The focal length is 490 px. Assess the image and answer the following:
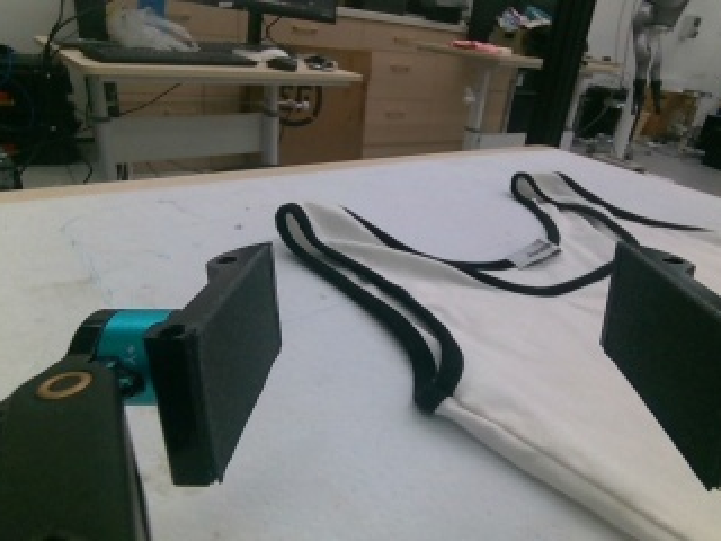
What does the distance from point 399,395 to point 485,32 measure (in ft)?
8.974

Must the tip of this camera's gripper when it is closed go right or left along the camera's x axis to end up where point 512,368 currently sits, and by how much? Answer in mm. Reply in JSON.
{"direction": "right", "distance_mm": 50}

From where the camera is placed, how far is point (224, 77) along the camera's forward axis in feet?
4.718

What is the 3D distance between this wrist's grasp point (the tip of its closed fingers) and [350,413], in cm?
9.3

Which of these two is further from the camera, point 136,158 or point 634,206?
point 136,158

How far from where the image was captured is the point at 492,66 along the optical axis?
7.425 feet

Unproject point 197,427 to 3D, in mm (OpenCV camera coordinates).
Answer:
(-24, 23, 75)

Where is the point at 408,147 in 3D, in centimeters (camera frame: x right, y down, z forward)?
(28.5, -71.4, 283.5)

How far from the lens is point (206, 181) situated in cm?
40.8

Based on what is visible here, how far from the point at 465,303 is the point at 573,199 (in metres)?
0.268

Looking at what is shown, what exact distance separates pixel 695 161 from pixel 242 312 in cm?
463.6

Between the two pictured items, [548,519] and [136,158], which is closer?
[548,519]

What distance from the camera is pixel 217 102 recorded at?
2.084 metres

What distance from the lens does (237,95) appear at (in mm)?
2102

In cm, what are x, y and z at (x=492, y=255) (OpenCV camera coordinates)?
(9.0, -1.0, 32.7)

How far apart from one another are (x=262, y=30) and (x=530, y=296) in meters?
1.832

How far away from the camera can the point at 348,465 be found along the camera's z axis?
0.163 metres

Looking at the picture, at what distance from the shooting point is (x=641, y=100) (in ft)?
10.039

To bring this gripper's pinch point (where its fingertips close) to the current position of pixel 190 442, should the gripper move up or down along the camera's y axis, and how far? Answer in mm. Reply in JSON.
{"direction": "down", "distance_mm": 24}

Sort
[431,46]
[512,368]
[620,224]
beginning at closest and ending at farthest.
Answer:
[512,368], [620,224], [431,46]

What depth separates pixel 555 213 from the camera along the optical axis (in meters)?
0.427

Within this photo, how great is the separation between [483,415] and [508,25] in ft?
8.782

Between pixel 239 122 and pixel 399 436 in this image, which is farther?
pixel 239 122

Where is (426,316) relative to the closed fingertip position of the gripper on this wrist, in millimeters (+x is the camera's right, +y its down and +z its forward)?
(15, 21, 132)

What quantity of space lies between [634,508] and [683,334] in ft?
0.360

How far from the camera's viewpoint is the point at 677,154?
3771 mm

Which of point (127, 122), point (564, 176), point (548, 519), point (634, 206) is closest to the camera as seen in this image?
point (548, 519)
